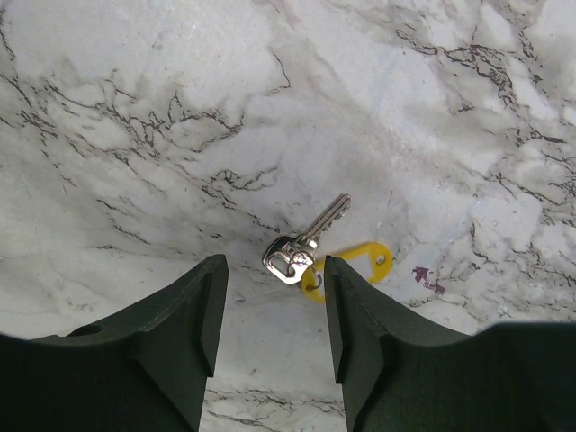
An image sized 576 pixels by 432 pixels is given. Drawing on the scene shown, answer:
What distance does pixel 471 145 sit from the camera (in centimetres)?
17.0

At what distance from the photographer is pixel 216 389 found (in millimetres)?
198

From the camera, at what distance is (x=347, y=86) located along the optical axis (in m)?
0.154

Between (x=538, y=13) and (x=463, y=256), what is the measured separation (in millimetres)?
118

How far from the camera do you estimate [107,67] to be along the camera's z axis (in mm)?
139

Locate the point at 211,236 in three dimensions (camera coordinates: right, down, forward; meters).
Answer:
(-0.038, 0.008, 0.168)

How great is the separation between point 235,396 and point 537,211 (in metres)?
0.196

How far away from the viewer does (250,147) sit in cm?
15.7

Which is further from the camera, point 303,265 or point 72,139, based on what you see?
point 303,265

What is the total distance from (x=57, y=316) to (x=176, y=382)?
12.3 centimetres

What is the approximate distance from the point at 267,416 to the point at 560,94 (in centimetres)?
23.2

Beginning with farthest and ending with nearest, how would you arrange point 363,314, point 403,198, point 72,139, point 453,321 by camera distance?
point 453,321 → point 403,198 → point 72,139 → point 363,314

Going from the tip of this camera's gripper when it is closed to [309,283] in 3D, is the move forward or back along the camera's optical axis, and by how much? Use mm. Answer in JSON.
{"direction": "forward", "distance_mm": 33}

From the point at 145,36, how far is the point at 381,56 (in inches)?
3.83

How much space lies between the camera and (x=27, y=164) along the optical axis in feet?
0.482

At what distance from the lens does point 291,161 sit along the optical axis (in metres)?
0.161

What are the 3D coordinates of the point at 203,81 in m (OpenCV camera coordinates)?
(-0.036, -0.058, 0.145)

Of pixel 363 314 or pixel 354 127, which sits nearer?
pixel 363 314

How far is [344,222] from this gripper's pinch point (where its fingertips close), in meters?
0.045

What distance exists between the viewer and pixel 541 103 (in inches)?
6.59

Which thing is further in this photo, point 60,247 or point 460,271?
point 460,271

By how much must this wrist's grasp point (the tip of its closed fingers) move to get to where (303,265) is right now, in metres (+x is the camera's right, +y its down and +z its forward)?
(0.013, 0.004, 0.029)

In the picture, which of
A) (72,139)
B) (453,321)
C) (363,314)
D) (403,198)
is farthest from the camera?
(453,321)

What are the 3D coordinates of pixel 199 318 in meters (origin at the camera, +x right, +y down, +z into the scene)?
(-0.027, 0.029, 0.105)

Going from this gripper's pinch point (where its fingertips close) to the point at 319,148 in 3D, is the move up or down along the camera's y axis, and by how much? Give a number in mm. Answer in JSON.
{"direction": "up", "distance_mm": 52}

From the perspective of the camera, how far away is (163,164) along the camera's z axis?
15.4 centimetres

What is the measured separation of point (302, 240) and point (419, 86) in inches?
3.50
